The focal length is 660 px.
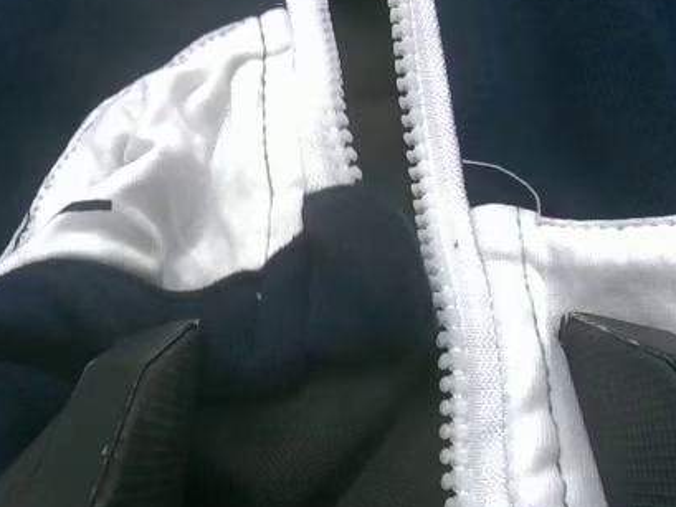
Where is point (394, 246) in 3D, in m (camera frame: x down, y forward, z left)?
(-0.001, 0.101, -0.009)

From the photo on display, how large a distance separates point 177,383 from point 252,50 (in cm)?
6.9

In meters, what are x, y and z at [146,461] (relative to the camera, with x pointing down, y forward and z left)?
(0.023, 0.070, 0.021)

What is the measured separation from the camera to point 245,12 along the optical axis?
13.2 cm

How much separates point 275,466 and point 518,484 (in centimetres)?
3.4

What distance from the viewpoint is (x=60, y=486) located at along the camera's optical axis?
5.9cm

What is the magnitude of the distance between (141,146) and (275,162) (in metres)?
0.023

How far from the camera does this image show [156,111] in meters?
0.115

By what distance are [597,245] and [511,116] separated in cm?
3.0

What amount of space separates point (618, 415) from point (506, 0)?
0.260 feet

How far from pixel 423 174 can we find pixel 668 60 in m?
0.046

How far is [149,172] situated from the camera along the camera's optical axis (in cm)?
10.7

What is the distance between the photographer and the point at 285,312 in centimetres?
10.0

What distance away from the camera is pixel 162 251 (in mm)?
105

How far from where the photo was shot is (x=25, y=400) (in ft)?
0.282

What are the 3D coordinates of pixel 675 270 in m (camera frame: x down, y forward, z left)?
(0.003, 0.098, -0.050)

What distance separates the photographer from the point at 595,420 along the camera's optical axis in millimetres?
93

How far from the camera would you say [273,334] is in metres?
0.098
